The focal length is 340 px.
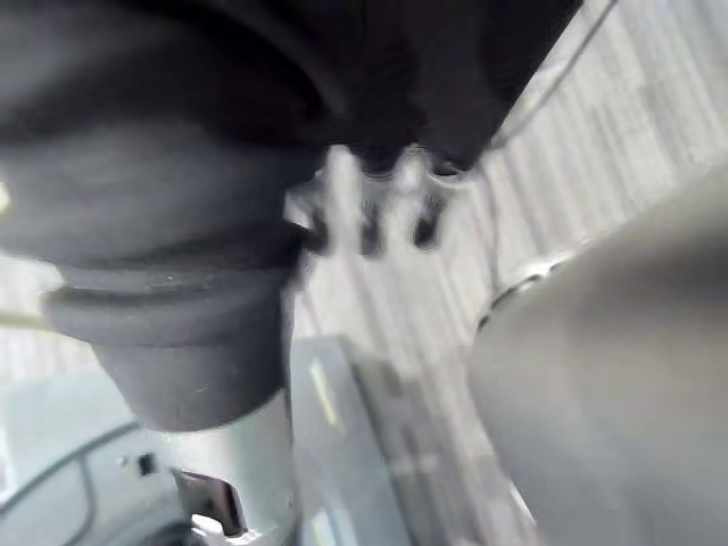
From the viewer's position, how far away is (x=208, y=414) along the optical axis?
11.9 cm

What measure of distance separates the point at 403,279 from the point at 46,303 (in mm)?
598

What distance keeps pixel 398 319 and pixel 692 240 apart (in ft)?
1.74

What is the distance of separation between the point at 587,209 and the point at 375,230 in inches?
19.92

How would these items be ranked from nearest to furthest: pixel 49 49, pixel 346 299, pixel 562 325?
pixel 49 49, pixel 562 325, pixel 346 299

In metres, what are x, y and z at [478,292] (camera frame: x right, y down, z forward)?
(0.213, 0.009, 0.588)

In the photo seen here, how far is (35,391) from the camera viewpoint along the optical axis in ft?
0.76

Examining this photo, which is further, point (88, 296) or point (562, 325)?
point (562, 325)

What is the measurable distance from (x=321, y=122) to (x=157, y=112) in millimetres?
24

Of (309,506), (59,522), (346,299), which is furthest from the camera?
(346,299)

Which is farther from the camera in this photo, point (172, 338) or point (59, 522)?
point (59, 522)

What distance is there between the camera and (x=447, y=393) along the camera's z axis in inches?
24.43

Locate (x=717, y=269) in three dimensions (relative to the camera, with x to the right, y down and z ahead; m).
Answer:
(0.124, -0.006, 0.115)

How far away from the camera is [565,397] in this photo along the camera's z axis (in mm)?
153

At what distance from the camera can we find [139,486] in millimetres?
267

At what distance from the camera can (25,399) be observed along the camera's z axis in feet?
0.74

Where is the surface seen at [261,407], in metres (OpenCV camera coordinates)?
(-0.035, 0.045, 0.129)

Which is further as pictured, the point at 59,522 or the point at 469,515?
the point at 469,515

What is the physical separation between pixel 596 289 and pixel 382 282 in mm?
514

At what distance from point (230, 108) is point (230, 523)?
185mm

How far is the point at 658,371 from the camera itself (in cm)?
11.6

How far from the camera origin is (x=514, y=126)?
0.55m

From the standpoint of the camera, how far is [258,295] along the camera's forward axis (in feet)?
0.23
